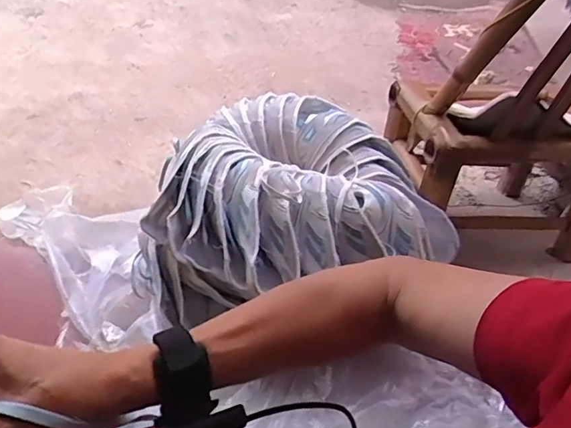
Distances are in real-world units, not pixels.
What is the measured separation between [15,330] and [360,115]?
110.9 cm

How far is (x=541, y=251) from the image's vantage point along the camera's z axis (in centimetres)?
106.8

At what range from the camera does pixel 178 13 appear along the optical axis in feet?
6.503

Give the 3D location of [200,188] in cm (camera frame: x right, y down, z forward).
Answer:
(-13.1, -3.9, 78.5)

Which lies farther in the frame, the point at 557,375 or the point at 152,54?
the point at 152,54

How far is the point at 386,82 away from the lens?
1682mm

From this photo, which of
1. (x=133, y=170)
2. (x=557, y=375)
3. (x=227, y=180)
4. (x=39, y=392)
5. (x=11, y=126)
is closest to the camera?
(x=557, y=375)

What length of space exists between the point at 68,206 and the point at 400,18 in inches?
58.39

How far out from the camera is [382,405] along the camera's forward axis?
79.7 cm

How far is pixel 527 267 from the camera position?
3.543ft

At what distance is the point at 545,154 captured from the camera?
0.922 metres

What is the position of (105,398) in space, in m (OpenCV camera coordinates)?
(-0.114, 0.117, 0.326)

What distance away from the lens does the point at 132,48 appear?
1.830 meters

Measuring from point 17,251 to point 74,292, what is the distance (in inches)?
7.79

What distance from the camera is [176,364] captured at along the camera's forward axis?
0.329 meters

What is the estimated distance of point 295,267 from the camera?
73.5 cm

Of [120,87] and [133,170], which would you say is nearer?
[133,170]

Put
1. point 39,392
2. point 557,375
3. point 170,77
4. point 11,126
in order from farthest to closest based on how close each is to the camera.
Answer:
1. point 170,77
2. point 11,126
3. point 39,392
4. point 557,375

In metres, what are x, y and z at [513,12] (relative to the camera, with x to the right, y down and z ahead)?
(0.320, -0.283, 0.709)

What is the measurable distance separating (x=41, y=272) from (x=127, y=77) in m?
0.861

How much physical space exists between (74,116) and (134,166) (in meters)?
0.360

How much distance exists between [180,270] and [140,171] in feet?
1.685

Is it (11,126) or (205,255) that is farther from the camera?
(11,126)
